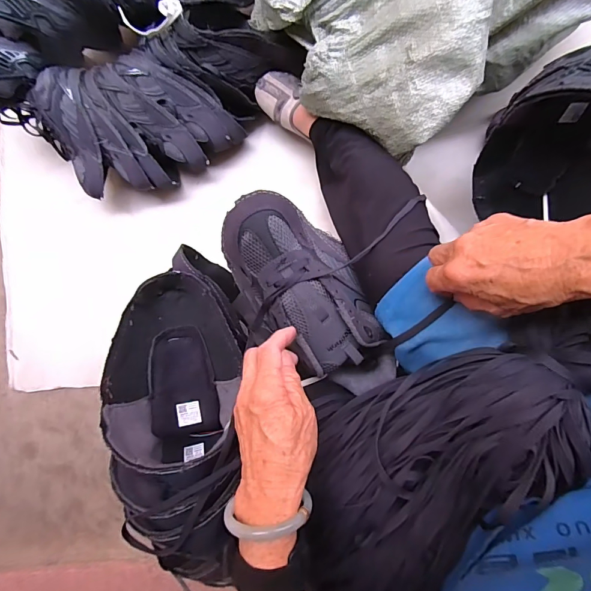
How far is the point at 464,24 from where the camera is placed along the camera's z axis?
0.426 metres

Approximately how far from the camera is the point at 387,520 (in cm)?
31.7

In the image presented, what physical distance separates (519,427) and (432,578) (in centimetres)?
15.3

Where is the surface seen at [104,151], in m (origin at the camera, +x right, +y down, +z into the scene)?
(-0.343, -0.261, 0.675)

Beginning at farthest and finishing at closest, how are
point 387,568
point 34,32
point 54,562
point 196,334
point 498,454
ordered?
point 54,562
point 34,32
point 196,334
point 387,568
point 498,454

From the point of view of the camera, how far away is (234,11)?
2.331 feet

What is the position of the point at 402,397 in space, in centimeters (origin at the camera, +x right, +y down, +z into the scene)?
(10.0, 9.5, 34.4)

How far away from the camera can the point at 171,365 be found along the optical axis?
0.471 metres

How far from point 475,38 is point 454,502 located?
1.648 feet

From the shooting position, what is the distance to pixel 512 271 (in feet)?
0.824

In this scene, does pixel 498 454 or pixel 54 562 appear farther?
pixel 54 562

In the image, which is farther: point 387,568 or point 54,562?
point 54,562

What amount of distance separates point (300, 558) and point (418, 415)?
0.479ft

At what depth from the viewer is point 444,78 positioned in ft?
1.495

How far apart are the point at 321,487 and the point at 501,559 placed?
5.99 inches

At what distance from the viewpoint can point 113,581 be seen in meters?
0.800

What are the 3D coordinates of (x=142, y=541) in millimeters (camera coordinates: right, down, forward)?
(-161, 259, 402)

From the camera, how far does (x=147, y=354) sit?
0.464 m

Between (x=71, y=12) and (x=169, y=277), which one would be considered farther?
(x=71, y=12)

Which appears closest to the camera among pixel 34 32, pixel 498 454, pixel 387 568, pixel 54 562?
pixel 498 454

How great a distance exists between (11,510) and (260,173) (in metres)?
0.934

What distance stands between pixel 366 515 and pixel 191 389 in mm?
253

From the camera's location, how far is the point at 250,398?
297 millimetres
